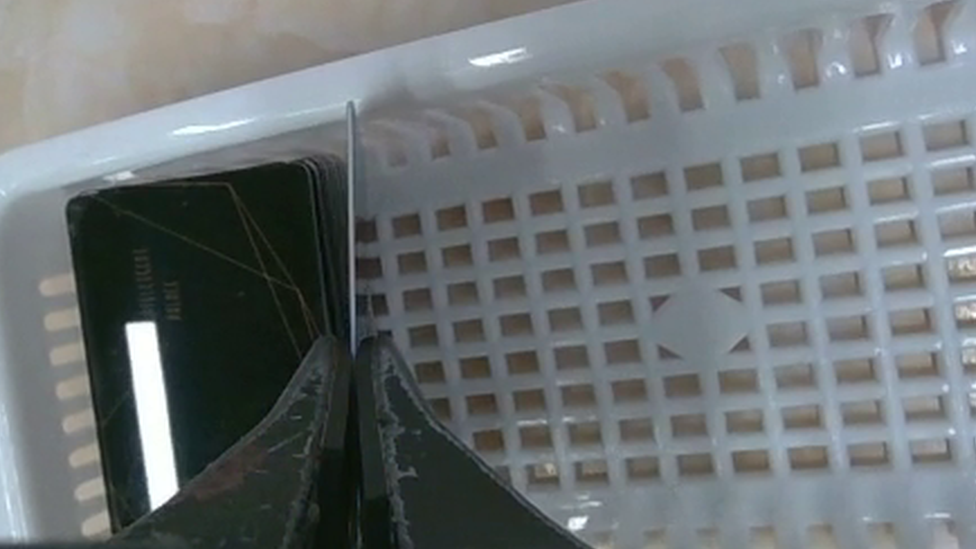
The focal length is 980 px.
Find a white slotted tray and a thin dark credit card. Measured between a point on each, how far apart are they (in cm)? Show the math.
White slotted tray: pixel (848, 228), depth ≈ 16.4 cm
Thin dark credit card: pixel (205, 255), depth ≈ 18.3 cm
Difference in the image plane ≈ 11.2 cm
Depth difference = 18.3 − 16.4 = 1.9 cm
Total distance = √(difference in the image plane² + depth difference²) = √(11.2² + 1.9²) = 11.4 cm
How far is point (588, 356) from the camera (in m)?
0.181
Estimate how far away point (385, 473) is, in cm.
9.2
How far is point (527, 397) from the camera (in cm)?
18.8
